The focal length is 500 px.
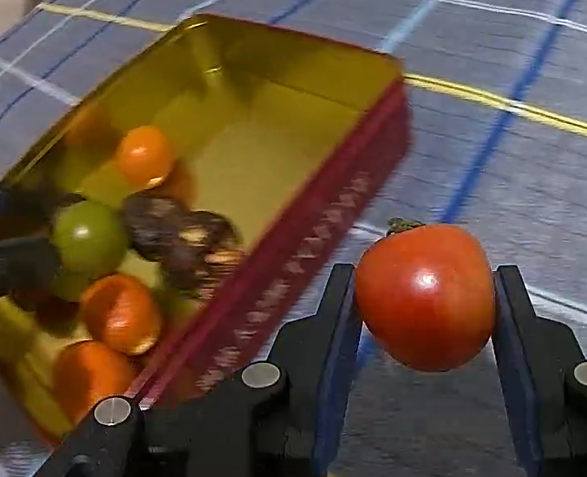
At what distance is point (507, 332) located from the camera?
91 millimetres

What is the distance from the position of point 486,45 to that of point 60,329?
1.042 ft

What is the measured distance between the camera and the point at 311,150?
279mm

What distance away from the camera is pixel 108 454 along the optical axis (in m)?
0.071

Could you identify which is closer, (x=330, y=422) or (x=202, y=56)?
(x=330, y=422)

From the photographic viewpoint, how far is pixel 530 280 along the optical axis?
198 mm

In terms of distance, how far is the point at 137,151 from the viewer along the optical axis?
0.903ft

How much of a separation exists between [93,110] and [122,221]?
0.106m

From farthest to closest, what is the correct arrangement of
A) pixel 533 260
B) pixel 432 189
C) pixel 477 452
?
pixel 432 189
pixel 533 260
pixel 477 452

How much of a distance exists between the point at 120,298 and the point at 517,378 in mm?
181

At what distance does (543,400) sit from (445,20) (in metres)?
0.322

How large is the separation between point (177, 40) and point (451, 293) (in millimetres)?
289

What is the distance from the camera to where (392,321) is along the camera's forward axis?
0.103 meters

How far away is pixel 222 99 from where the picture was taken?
328 mm

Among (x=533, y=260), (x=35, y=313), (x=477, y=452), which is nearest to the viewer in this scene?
(x=477, y=452)

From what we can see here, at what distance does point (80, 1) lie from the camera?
1.805 ft

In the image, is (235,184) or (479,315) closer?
(479,315)

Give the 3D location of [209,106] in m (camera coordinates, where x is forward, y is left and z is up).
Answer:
(0.328, 0.059, 0.086)

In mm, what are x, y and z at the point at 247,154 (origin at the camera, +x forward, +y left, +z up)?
(291, 27, 48)

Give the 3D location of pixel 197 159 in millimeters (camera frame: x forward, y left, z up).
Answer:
(300, 59, 45)

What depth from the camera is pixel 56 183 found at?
296 mm

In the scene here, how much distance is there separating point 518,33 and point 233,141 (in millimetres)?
206

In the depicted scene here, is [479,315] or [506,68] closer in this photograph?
[479,315]
